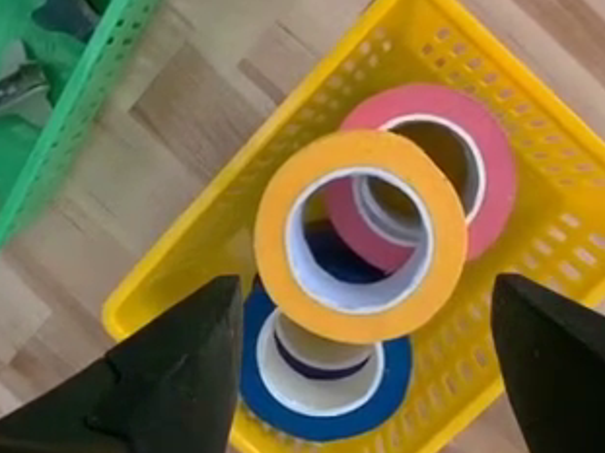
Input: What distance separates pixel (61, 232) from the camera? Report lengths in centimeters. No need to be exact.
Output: Approximately 27 cm
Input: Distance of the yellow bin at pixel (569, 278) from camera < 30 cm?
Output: Yep
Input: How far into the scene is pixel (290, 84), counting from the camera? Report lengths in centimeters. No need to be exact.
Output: Approximately 25 cm
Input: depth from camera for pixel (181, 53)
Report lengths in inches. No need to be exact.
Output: Approximately 10 in
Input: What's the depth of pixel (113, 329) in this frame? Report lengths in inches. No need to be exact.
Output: Approximately 8 in
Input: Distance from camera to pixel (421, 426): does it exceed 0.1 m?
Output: Yep
